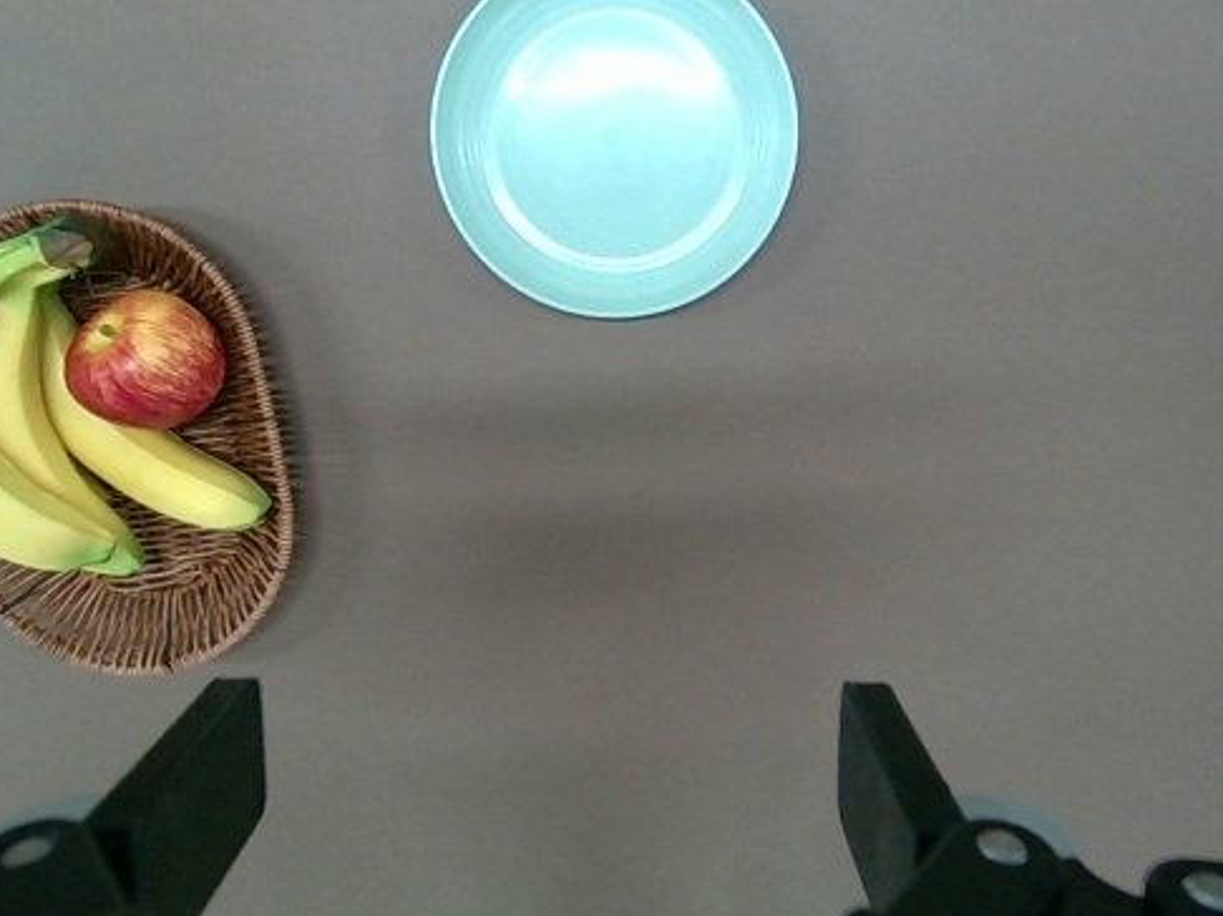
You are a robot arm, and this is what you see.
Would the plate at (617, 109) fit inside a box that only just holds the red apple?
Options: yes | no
no
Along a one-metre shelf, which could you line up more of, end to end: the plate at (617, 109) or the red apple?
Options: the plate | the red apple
the red apple
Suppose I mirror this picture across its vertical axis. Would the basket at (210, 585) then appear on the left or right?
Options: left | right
right
